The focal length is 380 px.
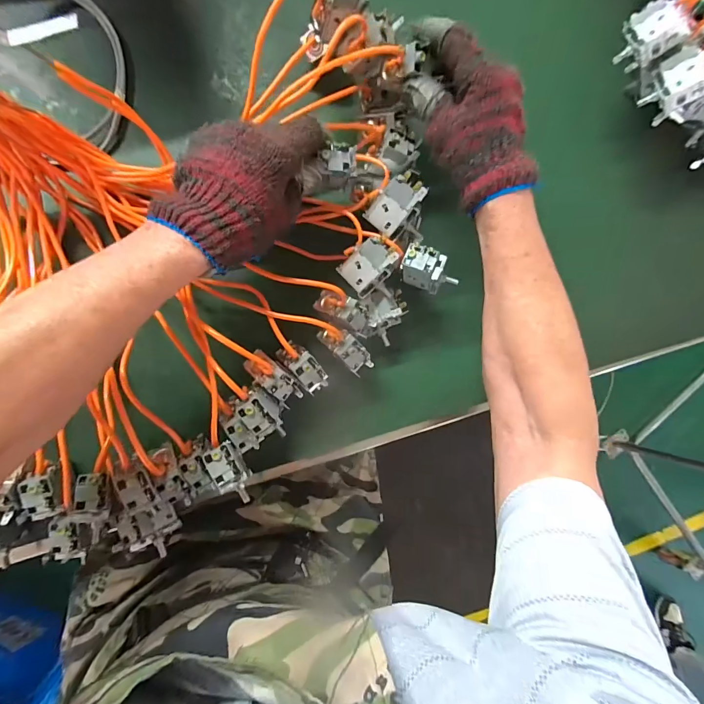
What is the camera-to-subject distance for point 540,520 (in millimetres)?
247

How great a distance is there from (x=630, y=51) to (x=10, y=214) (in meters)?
0.61

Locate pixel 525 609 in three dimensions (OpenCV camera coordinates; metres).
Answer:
(0.102, 0.151, 0.220)

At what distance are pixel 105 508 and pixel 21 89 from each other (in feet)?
1.31

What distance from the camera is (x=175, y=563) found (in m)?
0.42

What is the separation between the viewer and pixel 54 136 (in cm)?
29.7

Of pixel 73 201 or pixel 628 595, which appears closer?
pixel 628 595

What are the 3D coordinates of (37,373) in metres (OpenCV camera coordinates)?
(-0.180, 0.012, 0.215)

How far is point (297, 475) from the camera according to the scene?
450mm

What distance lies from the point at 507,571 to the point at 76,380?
0.30m

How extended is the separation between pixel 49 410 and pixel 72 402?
0.01 m

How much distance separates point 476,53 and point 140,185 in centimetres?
31.4

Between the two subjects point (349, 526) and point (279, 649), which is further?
point (349, 526)

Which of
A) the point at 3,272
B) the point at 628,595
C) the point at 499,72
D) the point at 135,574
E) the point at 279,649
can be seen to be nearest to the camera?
the point at 628,595

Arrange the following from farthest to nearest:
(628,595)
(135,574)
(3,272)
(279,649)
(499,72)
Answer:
(135,574), (3,272), (499,72), (279,649), (628,595)

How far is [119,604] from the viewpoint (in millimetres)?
405

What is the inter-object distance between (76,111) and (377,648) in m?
0.52

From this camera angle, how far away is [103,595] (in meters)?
0.40

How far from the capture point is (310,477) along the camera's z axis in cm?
45.6

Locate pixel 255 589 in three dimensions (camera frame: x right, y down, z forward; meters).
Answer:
(-0.097, 0.236, 0.374)

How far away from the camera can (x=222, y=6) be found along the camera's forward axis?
0.40m

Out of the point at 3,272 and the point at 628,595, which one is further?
the point at 3,272

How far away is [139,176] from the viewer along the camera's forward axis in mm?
355
